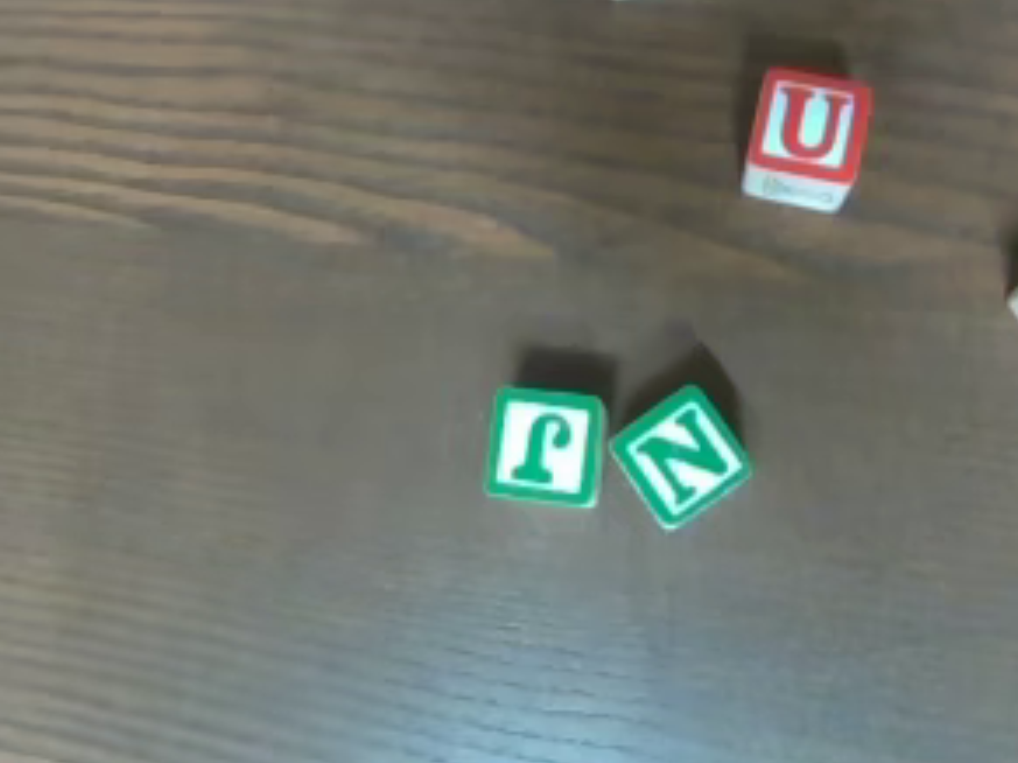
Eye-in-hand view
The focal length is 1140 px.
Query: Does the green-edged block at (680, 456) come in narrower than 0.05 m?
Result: yes
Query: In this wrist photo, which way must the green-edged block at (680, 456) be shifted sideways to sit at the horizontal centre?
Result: left
